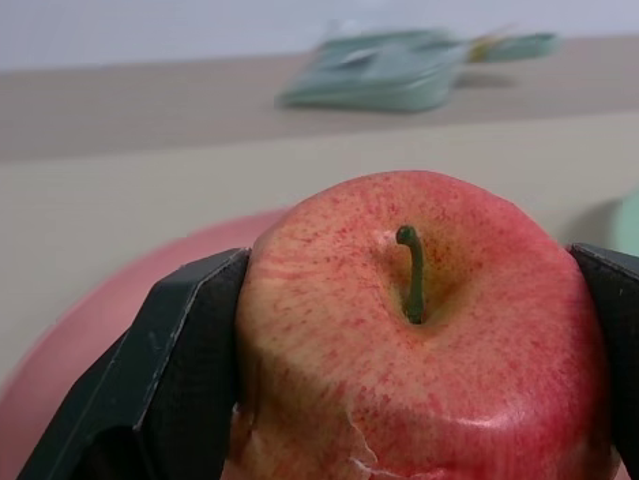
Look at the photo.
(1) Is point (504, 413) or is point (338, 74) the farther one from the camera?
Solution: Point (338, 74).
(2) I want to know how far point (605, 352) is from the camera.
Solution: About 7.9 centimetres.
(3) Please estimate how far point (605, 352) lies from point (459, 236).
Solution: About 3.1 centimetres.
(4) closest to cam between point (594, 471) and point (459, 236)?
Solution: Point (594, 471).
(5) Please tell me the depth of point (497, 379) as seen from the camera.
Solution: About 7.1 centimetres.
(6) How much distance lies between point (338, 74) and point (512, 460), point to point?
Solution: About 39.6 centimetres.
